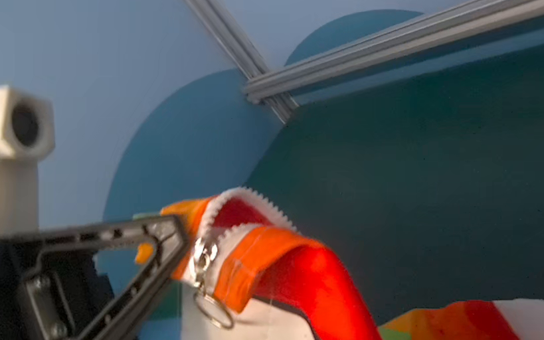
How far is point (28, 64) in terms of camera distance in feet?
2.277

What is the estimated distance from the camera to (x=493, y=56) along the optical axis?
610 millimetres

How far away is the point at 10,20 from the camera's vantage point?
0.681 m

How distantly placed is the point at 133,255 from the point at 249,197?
6.4 cm

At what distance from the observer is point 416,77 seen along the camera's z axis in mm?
699

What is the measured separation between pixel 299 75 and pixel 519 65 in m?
0.344

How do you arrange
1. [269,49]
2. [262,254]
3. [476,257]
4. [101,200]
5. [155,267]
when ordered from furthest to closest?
[269,49] > [101,200] > [476,257] > [155,267] > [262,254]

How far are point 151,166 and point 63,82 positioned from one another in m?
0.197

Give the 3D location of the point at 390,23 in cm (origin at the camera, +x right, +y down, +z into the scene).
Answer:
(16.5, -19.4, 68.4)

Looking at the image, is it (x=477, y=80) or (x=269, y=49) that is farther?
(x=269, y=49)

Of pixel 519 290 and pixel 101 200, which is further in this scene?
pixel 101 200

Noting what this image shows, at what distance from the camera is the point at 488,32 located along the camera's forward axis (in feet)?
1.925

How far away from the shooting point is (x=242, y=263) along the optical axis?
0.164 metres

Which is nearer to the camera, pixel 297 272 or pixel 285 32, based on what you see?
pixel 297 272

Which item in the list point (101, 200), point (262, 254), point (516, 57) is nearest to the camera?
point (262, 254)

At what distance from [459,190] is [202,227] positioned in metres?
0.376

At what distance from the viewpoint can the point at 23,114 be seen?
0.701ft

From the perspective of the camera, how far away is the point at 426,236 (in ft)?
1.543

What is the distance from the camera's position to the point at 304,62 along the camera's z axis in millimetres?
792

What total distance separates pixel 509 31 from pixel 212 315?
1.745ft

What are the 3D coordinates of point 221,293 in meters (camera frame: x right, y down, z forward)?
(-0.020, 0.045, 0.170)

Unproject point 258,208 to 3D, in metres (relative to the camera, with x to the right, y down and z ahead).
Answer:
(-0.007, 0.016, 0.190)

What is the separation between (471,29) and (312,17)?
27.7 cm
